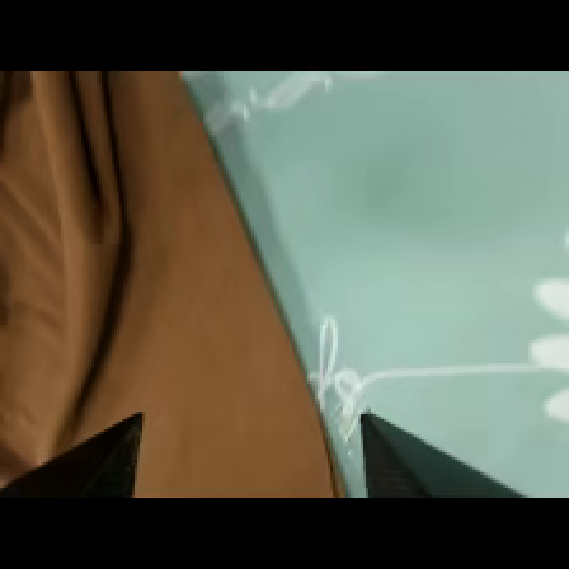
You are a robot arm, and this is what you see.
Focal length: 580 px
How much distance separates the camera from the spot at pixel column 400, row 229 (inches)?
8.4 in
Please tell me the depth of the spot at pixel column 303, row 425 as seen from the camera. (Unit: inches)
10.8 in
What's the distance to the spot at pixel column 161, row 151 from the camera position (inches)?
10.1 in
